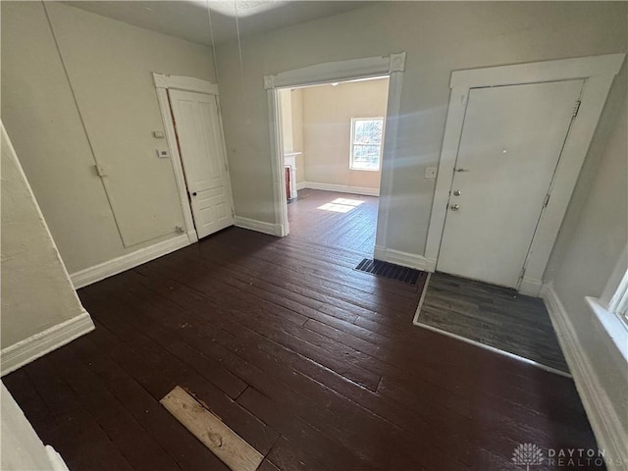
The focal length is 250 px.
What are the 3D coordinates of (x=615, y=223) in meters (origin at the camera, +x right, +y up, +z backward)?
(2.06, 0.08, -1.70)

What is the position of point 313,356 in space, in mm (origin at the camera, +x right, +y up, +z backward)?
(-4, -913, -1879)

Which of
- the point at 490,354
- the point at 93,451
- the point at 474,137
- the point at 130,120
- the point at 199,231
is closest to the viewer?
the point at 93,451

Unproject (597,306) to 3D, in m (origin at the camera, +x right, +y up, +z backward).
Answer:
(1.84, -0.46, -1.62)

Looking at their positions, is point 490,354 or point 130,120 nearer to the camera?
point 490,354

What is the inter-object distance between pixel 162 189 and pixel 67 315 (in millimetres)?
1813

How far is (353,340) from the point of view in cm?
202

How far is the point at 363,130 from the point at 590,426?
21.6 ft

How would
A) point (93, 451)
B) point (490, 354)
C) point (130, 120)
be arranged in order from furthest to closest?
point (130, 120), point (490, 354), point (93, 451)

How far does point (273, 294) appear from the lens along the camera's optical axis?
8.54 feet

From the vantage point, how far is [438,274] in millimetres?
2918

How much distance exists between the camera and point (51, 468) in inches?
42.6

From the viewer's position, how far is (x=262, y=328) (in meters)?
2.15

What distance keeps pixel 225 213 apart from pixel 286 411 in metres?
3.44

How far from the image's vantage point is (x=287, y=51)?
3.04m

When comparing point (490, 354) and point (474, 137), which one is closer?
point (490, 354)

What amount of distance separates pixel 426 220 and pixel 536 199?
0.95 meters

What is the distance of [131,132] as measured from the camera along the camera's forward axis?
115 inches

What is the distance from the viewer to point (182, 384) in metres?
1.69

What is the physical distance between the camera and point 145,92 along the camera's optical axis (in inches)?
117

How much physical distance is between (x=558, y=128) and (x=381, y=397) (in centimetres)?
257

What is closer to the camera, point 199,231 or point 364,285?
point 364,285

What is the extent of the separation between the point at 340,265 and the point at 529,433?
2.10 m
